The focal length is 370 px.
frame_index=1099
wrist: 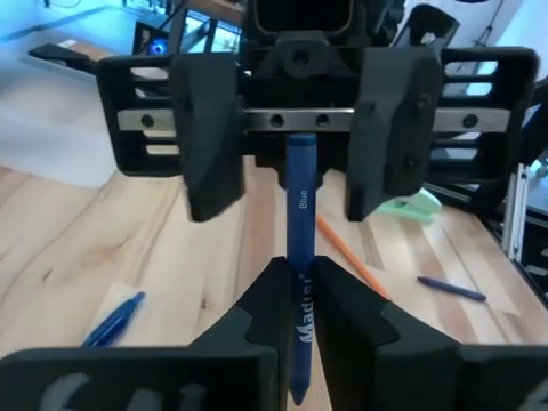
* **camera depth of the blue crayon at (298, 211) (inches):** 4
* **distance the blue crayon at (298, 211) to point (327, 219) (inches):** 15
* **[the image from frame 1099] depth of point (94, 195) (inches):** 14
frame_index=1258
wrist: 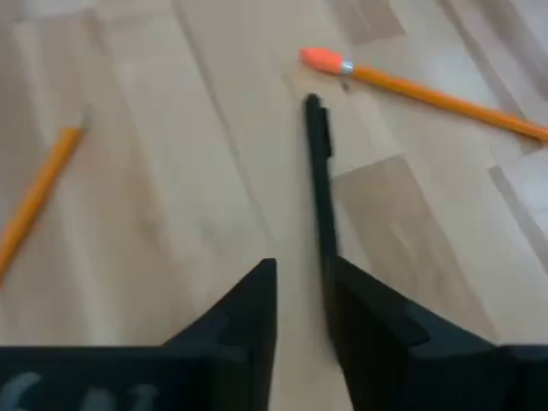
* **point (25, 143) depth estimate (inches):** 7
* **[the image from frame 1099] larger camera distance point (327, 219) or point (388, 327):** point (327, 219)
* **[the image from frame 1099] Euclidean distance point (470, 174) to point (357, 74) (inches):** 3
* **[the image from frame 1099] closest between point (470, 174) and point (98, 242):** point (470, 174)
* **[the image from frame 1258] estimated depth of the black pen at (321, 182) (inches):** 7
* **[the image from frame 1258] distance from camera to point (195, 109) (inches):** 8
